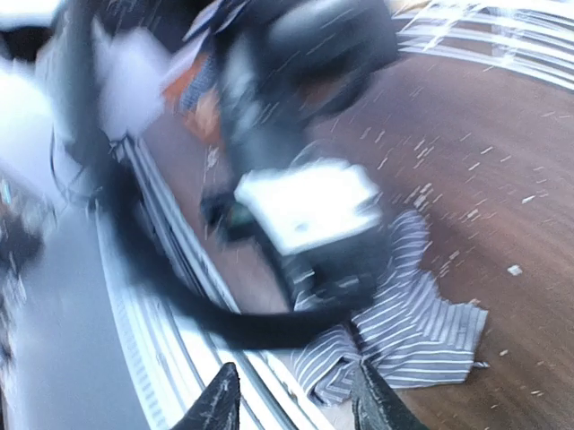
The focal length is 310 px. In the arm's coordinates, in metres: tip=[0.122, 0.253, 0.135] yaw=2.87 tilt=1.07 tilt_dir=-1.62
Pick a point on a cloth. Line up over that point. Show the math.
Cloth: pixel (419, 338)
Spot straight below the gripper: (366, 385)
Offset right in the image ≈ 0.042 m
Offset up in the image ≈ 0.026 m
Image right, in the arm's axes = (cos(yaw), sin(yaw)) = (cos(2.87), sin(2.87)) = (-0.963, 0.268)
Image up, in the arm's axes = (-sin(yaw), cos(yaw)) = (-0.268, -0.963)
Move = offset right × image right + offset up × image up = 0.042 × (-0.963, 0.268) + 0.026 × (-0.268, -0.963) = (-0.047, -0.014) m
New position = tip + move = (0.122, 0.253) + (-0.047, -0.014) = (0.075, 0.239) m
Length of the move = √((-0.047)² + (-0.014)²) = 0.049 m
Lined up already (within 0.02 m)? 0.049 ≥ 0.02, so no
